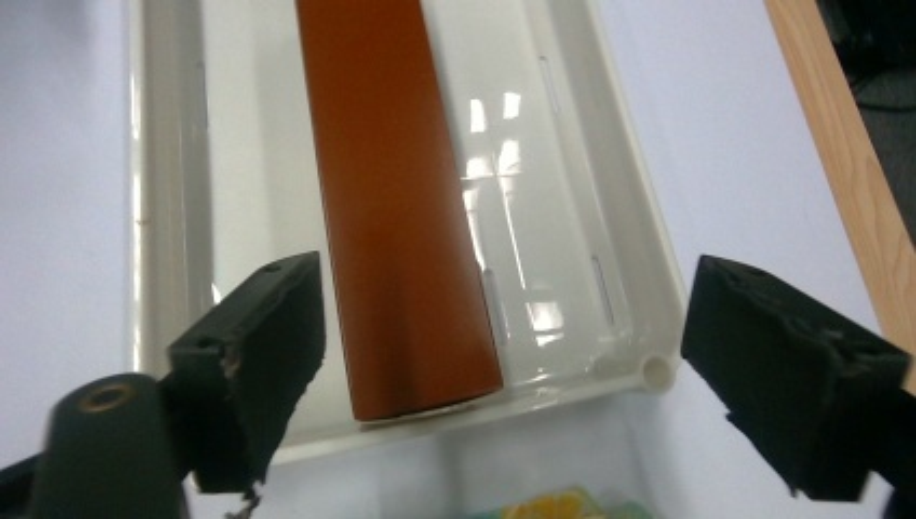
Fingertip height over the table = 10.1 cm
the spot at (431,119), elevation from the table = 5.9 cm
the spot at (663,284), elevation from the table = 3.3 cm
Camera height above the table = 20.8 cm
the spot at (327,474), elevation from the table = 0.0 cm
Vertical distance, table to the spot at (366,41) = 5.8 cm
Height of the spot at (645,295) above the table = 2.0 cm
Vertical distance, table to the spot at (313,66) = 5.7 cm
